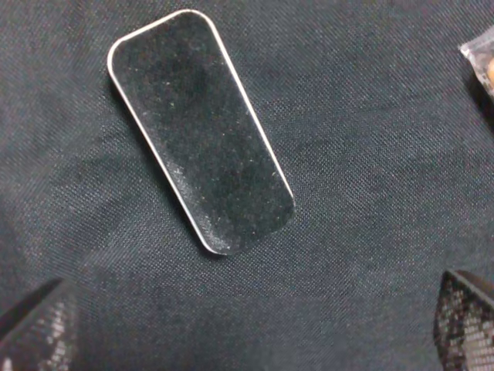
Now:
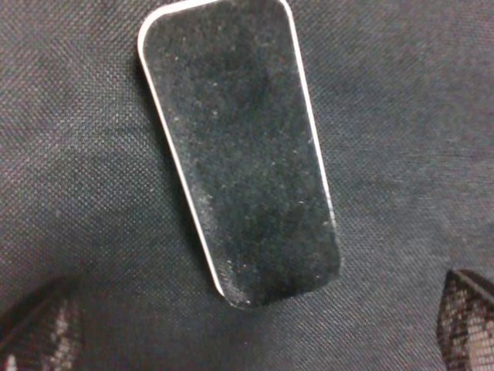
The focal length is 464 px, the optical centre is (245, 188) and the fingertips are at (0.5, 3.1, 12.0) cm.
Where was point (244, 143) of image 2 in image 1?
[198, 123]
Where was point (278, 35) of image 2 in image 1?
[205, 39]
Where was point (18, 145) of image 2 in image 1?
[33, 161]
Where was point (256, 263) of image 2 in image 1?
[227, 215]
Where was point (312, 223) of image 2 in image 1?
[263, 175]
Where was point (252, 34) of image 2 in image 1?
[186, 42]
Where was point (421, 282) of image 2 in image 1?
[368, 217]
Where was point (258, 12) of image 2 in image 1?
[188, 27]
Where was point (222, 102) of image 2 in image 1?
[176, 95]
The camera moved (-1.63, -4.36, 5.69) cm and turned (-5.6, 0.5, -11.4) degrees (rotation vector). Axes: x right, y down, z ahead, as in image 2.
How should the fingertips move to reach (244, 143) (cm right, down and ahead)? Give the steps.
In image 1: (198, 123)
Lens distortion: small
Corrected for the turn = (198, 123) rotated by (5.6, -0.5, 11.4) degrees = (212, 68)
Disparity in y = 68 − 143 = -75 px
Pixels from centre = 68 − 188 = -120 px
Depth = (focal length × move down − pixels from centre × move ahead) ÷ disparity = (464 × (-4.36) − (-120) × 5.69) ÷ (-75) = (-2023.04 − (-682.8)) ÷ (-75) = -1340.24 ÷ (-75) = 17.9 cm
Right of the camera = (x − centre x) × depth ÷ focal length = (244 − 245) × 17.9 ÷ 464 = 0.0 cm
Down from the camera = (y − centre y) × depth ÷ focal length = (143 − 188) × 17.9 ÷ 464 = -1.7 cm
Offset = (right, down, depth) − fingertips = (0.0, -1.7, 17.9) − (0.5, 3.1, 12.0) = (-0.5, -4.8, 5.9) cm
Between the fingers? no
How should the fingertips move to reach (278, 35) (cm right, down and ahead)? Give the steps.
In image 1: (205, 39)
Lens distortion: small
Corrected for the turn = (205, 39) rotated by (5.6, -0.5, 11.4) degrees = (235, -18)
Disparity in y = -18 − 35 = -53 px
Pixels from centre = -18 − 188 = -206 px
Depth = (focal length × move down − pixels from centre × move ahead) ÷ disparity = (464 × (-4.36) − (-206) × 5.69) ÷ (-53) = (-2023.04 − (-1172.14)) ÷ (-53) = -850.9 ÷ (-53) = 16.1 cm
Right of the camera = (x − centre x) × depth ÷ focal length = (278 − 245) × 16.1 ÷ 464 = 1.1 cm
Down from the camera = (y − centre y) × depth ÷ focal length = (35 − 188) × 16.1 ÷ 464 = -5.3 cm
Offset = (right, down, depth) − fingertips = (1.1, -5.3, 16.1) − (0.5, 3.1, 12.0) = (0.6, -8.4, 4.1) cm
Between the fingers? no
